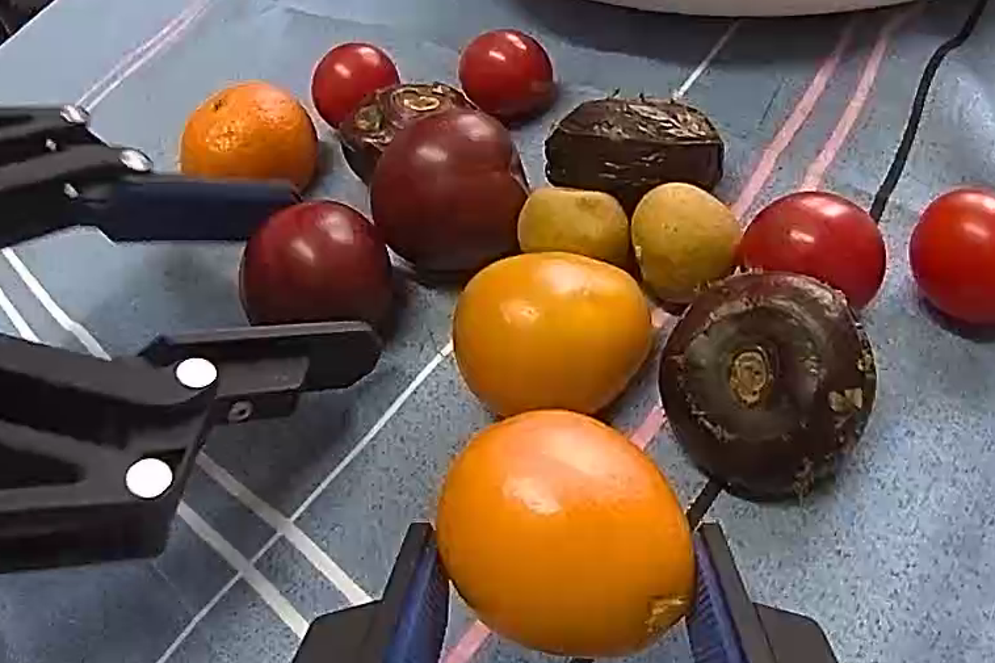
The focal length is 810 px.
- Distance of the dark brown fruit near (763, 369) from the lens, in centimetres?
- 15.0 centimetres
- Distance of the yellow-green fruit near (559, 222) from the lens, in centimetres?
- 18.3 centimetres
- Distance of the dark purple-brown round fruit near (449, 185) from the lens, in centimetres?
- 18.8 centimetres
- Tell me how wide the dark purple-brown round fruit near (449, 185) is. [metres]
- 0.039 metres
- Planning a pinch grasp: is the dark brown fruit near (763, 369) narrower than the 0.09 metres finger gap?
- yes
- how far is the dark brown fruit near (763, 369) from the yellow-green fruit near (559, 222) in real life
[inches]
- 2.4 inches
